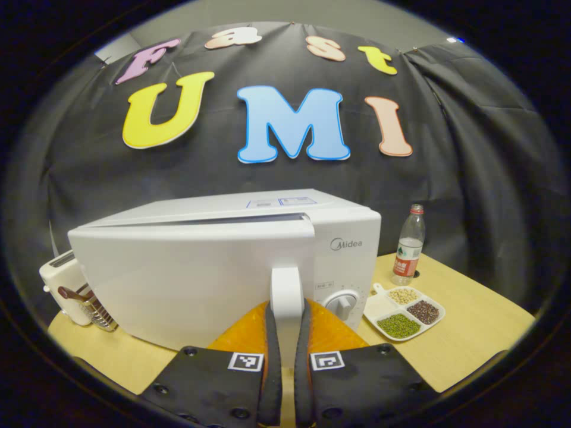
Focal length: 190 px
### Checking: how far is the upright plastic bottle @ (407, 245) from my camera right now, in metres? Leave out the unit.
0.379

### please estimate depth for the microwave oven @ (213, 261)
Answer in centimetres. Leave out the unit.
14.9

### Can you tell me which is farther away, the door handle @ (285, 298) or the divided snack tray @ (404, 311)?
divided snack tray

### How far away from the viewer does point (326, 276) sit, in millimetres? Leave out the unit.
180

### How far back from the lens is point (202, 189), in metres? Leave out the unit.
0.523

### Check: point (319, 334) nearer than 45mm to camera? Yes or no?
No

